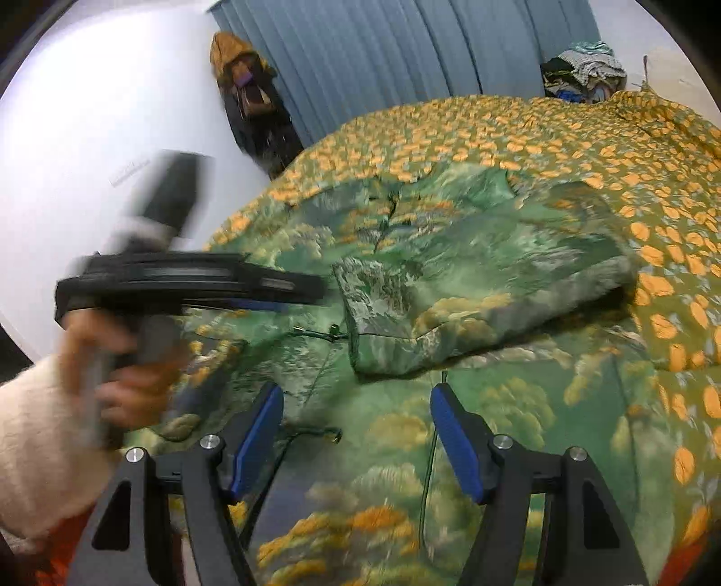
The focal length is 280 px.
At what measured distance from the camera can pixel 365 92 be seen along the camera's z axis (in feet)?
5.906

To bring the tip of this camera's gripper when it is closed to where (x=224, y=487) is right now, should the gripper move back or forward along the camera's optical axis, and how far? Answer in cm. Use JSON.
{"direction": "back", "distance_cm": 6.9}

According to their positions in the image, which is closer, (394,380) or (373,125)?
(394,380)

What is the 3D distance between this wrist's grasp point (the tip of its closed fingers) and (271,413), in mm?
45

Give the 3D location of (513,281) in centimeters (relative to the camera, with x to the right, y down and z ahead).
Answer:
(12.0, -2.2, 18.7)

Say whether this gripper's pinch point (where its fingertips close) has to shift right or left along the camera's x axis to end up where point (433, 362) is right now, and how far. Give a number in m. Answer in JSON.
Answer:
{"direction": "right", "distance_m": 0.051}

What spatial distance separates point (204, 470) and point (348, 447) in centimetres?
11.5

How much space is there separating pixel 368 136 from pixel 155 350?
1.073 m

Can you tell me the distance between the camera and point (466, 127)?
70.6cm

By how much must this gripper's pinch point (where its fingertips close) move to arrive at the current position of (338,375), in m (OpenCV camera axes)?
(-0.015, 0.013, 0.077)

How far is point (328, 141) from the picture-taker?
987mm

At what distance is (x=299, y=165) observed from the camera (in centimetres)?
85.6

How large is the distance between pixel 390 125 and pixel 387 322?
1139mm

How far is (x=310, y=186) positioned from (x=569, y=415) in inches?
28.68

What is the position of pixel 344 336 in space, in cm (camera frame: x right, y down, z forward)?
(-1.0, 2.2, 23.6)

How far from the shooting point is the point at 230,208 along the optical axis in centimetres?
204.3

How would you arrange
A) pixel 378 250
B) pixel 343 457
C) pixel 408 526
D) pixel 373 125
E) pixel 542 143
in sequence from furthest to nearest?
pixel 373 125
pixel 542 143
pixel 378 250
pixel 343 457
pixel 408 526

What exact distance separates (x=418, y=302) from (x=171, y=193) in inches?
7.37

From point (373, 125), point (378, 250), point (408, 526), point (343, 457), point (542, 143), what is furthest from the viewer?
point (373, 125)

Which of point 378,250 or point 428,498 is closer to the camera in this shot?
point 428,498

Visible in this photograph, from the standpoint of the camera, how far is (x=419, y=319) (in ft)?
0.652

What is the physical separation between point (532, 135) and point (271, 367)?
859 millimetres

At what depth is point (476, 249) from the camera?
9.03 inches

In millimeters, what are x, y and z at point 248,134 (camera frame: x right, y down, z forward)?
(-919, -1496, 1883)

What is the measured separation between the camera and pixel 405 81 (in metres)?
1.632

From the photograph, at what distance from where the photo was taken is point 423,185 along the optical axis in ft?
1.353

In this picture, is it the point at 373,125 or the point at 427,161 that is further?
the point at 373,125
